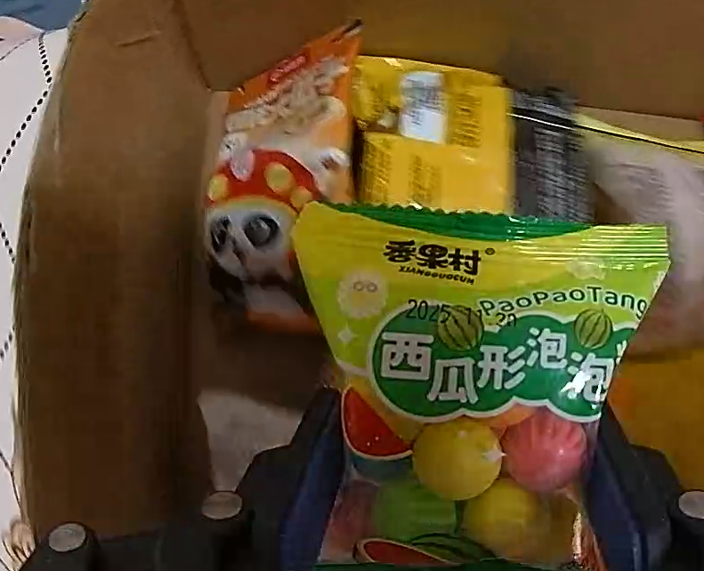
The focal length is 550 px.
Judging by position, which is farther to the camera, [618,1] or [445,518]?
[618,1]

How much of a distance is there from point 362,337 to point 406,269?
0.57 inches

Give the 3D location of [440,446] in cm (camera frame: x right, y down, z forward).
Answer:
(1.5, 2.9, 9.5)

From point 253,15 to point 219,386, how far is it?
142 mm

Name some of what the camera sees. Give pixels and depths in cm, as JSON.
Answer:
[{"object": "yellow-green bubble gum bag", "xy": [482, 353], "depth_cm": 9.3}, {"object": "open cardboard box", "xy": [114, 205], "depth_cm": 16.2}, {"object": "orange panda bag", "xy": [280, 169], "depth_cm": 18.7}]

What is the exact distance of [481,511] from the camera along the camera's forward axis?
0.311 feet

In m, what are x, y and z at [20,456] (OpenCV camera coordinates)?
(-0.081, 0.041, 0.109)

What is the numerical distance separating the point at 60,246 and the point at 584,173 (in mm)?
192

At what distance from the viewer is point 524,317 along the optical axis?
3.62 inches

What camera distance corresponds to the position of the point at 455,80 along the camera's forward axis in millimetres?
201

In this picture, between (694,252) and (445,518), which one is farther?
(694,252)

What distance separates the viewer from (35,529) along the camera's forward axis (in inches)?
4.17

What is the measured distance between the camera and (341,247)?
10.3 centimetres

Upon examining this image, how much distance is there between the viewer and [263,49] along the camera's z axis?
0.205 metres

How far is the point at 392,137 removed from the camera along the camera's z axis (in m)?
0.189

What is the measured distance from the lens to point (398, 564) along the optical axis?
10.0cm

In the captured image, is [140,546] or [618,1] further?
[618,1]
